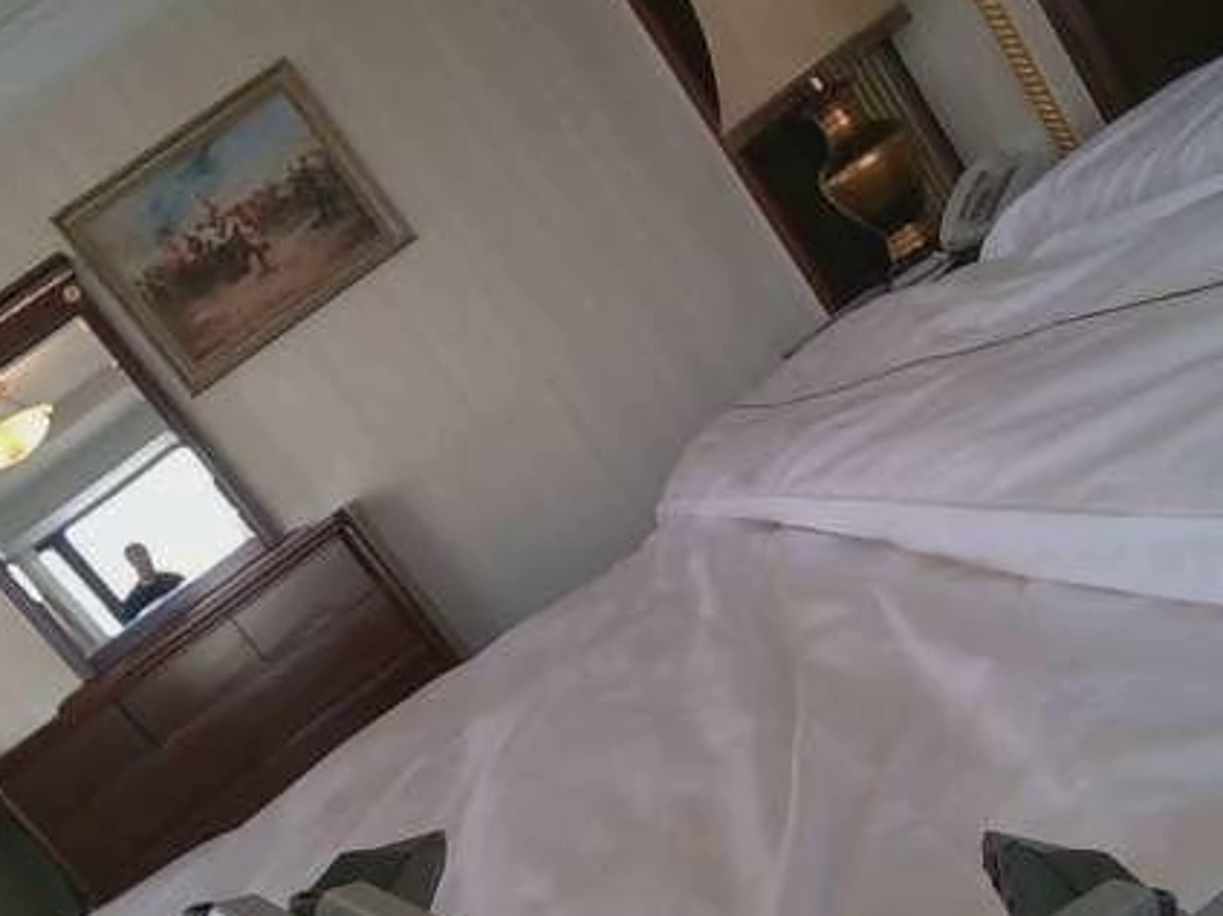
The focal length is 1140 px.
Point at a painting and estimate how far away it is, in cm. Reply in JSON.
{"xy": [250, 218], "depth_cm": 326.1}
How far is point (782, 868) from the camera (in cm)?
56.1
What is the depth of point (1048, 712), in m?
0.534
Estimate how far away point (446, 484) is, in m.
3.467
